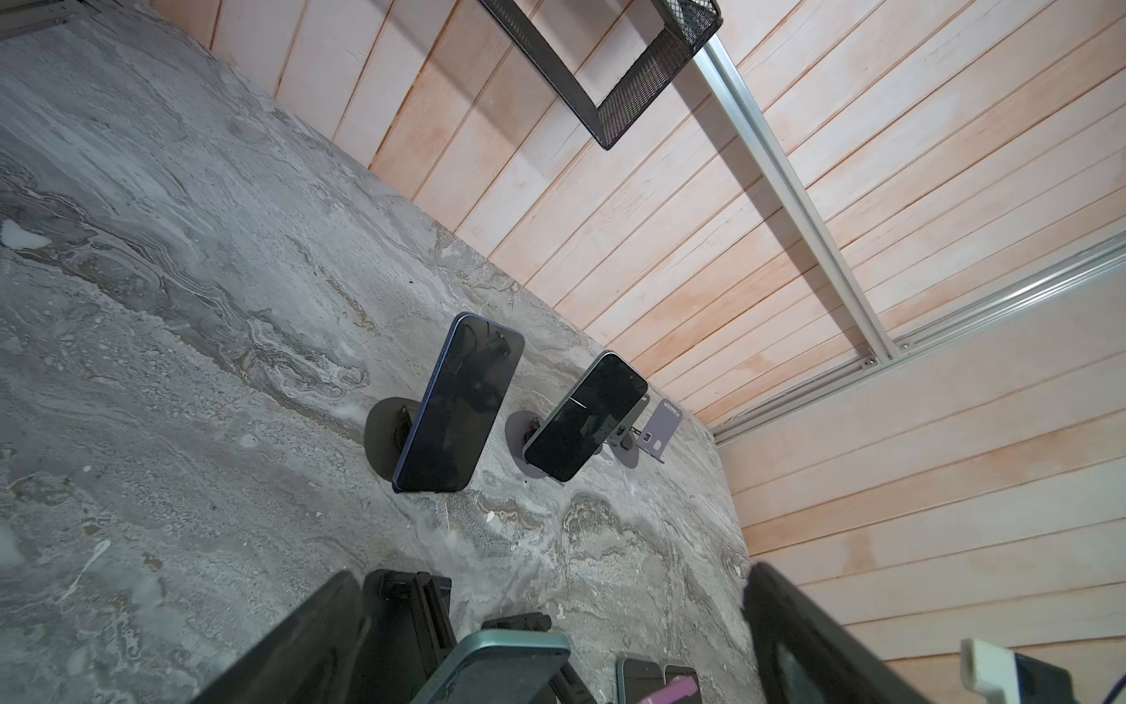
Which object has the greater depth, the teal phone at (498, 666) or the round-based stand at (389, 416)?
Between the teal phone at (498, 666) and the round-based stand at (389, 416), the one lying at greater depth is the round-based stand.
How long is the blue-edged phone at (482, 348) in reality?
Physically, the blue-edged phone at (482, 348) is about 14.0 centimeters in length.
how far apart the teal phone at (498, 666) and the blue-edged phone at (482, 348)
From the teal phone at (498, 666) to the blue-edged phone at (482, 348) it is 19.3 centimeters.
